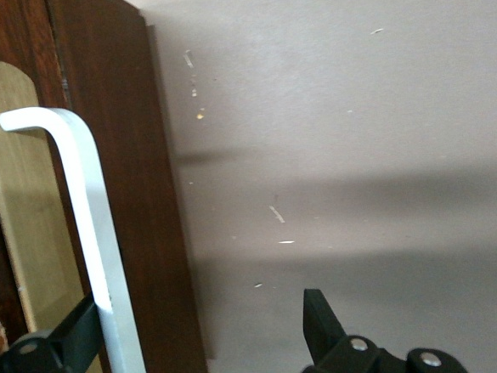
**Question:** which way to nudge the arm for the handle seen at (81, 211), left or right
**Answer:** Left.

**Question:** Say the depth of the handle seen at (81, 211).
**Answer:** ~12.6 centimeters.

